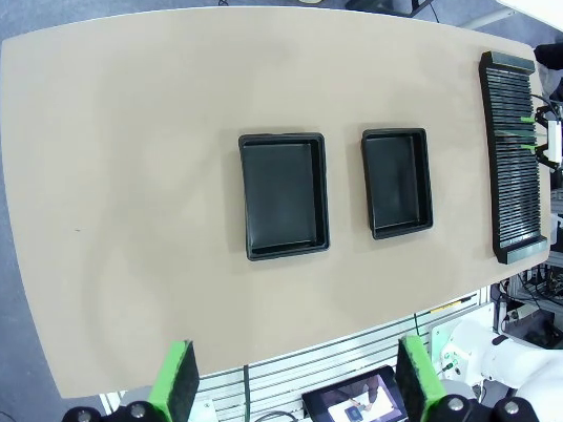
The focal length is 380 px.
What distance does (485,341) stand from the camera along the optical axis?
0.83 meters

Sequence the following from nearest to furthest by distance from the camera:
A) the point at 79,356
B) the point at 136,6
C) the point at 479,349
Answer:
the point at 79,356 < the point at 479,349 < the point at 136,6

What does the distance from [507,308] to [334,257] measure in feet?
6.54

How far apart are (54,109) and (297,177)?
40.4 cm

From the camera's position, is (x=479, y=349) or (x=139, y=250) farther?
(x=479, y=349)

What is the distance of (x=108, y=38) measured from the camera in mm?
500

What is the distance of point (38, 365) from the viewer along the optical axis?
1.27 meters

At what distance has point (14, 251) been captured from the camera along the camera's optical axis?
1.22 metres

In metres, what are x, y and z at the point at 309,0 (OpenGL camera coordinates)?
(0.112, 0.917, -1.468)

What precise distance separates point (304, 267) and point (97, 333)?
1.186ft

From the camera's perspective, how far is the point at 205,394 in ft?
2.39

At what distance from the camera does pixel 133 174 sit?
21.03 inches

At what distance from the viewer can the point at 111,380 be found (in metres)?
0.54

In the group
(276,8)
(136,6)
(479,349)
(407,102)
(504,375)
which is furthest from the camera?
(136,6)

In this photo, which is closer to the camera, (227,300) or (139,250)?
(139,250)

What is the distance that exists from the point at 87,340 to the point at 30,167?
11.18 inches

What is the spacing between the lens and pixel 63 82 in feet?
1.59

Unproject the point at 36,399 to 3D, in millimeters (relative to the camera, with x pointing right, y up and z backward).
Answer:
(-1095, -809, -1267)

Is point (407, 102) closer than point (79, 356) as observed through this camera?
No

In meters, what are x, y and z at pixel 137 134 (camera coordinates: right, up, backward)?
(-0.216, 0.115, -0.530)

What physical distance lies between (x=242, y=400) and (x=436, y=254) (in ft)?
1.72

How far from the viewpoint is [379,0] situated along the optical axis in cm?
142.0

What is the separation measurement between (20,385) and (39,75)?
4.766ft
